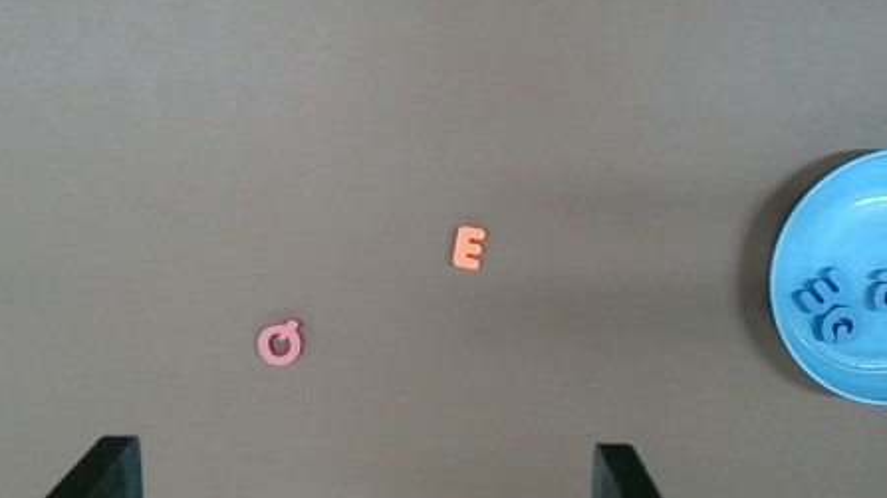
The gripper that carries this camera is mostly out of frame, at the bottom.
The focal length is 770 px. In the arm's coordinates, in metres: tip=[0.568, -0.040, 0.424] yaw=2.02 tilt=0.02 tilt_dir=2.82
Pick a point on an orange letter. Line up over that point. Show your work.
Orange letter: at (471, 239)
Going straight down, the gripper lands at: (396, 229)
Offset right in the picture ≈ 0.056 m
Offset up in the picture ≈ -0.007 m
Picture right, in the arm's axes = (cos(yaw), sin(yaw)) = (cos(2.02), sin(2.02)) = (-0.434, 0.901)
Picture up, in the arm's axes = (-sin(yaw), cos(yaw)) = (-0.901, -0.434)
Move = offset right × picture right + offset up × picture up = 0.056 × (-0.434, 0.901) + (-0.007) × (-0.901, -0.434) = (-0.018, 0.053) m
Goal = tip + move = (0.568, -0.040) + (-0.018, 0.053) = (0.550, 0.013) m
Distance to move = √((-0.018)² + 0.053²) = 0.056 m
Lined up to begin with (within 0.02 m)? 0.056 ≥ 0.02, so no
